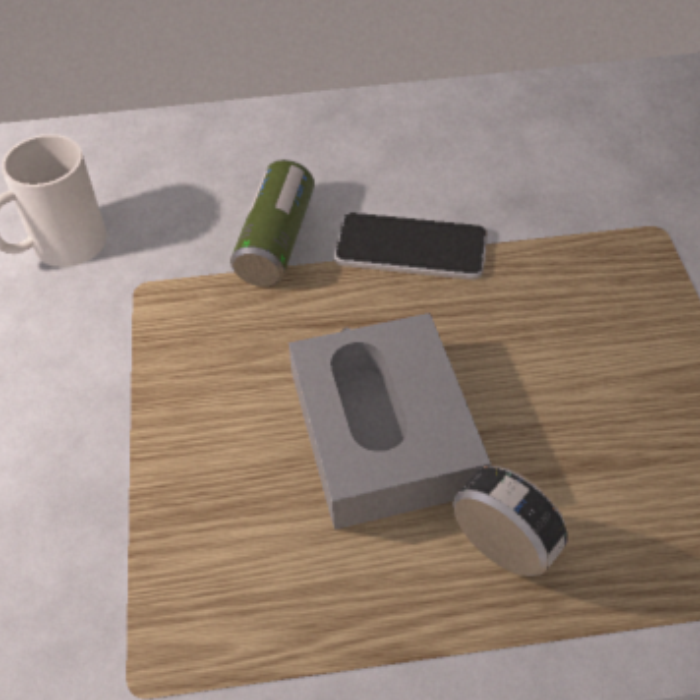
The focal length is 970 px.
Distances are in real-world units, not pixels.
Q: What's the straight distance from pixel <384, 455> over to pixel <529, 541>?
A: approx. 13.6 centimetres
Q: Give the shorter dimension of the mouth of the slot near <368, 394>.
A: approx. 4.7 centimetres
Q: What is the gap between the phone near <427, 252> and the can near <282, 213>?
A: approx. 3.8 centimetres
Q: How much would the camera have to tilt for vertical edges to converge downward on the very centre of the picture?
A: approx. 38 degrees
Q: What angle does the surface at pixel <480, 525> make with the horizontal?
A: approx. 90 degrees
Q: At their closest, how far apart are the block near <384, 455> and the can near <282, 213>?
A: approx. 10.0 centimetres
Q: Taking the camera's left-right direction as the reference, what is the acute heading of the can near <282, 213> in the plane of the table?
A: approx. 78 degrees
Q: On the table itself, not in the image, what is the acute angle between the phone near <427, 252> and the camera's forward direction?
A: approx. 79 degrees
